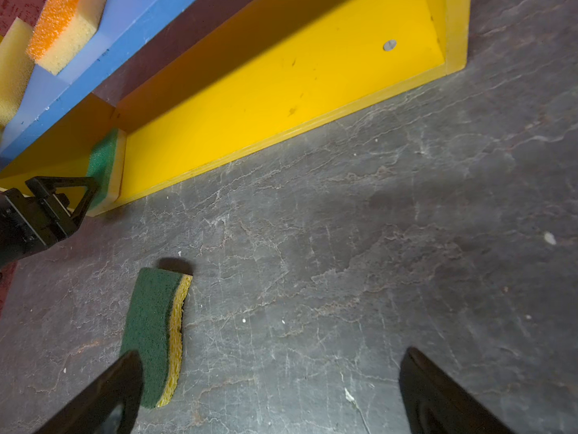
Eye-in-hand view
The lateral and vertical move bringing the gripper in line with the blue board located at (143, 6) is seven centimetres to the left and twelve centimetres up.
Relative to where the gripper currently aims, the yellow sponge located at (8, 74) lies twenty-eight centimetres to the left and nine centimetres up.
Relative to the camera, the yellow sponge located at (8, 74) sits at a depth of twenty-nine centimetres.
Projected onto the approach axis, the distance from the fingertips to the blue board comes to twelve centimetres.
